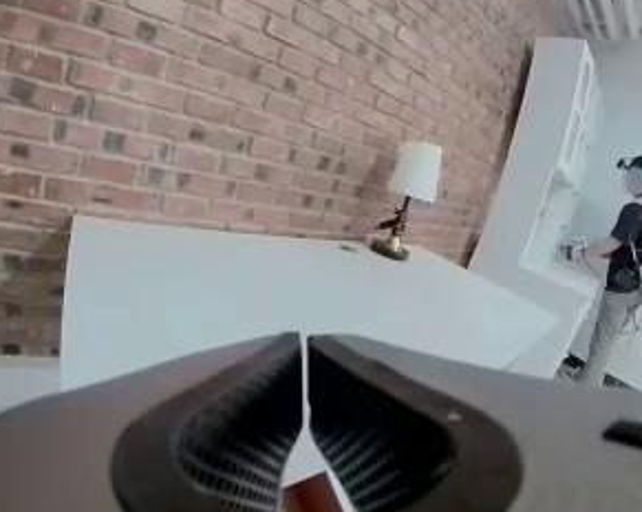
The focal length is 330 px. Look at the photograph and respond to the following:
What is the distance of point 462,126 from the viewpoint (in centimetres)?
132.6

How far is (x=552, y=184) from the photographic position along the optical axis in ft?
6.36

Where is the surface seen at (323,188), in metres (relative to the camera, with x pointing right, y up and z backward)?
(0.007, 0.202, -0.991)

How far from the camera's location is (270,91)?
745 mm

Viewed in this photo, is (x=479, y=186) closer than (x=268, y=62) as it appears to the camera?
No

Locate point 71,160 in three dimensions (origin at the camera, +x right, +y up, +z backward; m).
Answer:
(-0.506, 0.172, -0.553)

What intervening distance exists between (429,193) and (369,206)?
8.63 inches

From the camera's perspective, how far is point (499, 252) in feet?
5.35

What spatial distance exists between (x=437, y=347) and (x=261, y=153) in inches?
23.91

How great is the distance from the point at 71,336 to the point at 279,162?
646 millimetres

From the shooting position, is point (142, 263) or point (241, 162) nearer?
point (142, 263)

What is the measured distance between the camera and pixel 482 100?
1348 millimetres

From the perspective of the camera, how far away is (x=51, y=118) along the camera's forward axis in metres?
0.49

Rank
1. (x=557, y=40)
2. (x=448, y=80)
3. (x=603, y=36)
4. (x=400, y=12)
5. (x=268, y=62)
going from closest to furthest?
1. (x=268, y=62)
2. (x=400, y=12)
3. (x=448, y=80)
4. (x=557, y=40)
5. (x=603, y=36)

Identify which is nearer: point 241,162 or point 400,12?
point 241,162

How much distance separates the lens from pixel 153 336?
1.365ft

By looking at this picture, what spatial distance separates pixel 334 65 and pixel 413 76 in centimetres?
36.3

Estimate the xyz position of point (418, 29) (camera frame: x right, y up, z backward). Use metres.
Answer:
(0.345, 0.755, -0.938)

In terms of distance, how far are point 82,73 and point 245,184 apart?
1.504ft

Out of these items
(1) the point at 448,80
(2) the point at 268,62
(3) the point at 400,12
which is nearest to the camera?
(2) the point at 268,62

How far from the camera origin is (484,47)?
1.21 metres

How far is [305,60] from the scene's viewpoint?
0.76m

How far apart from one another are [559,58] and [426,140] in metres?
0.99
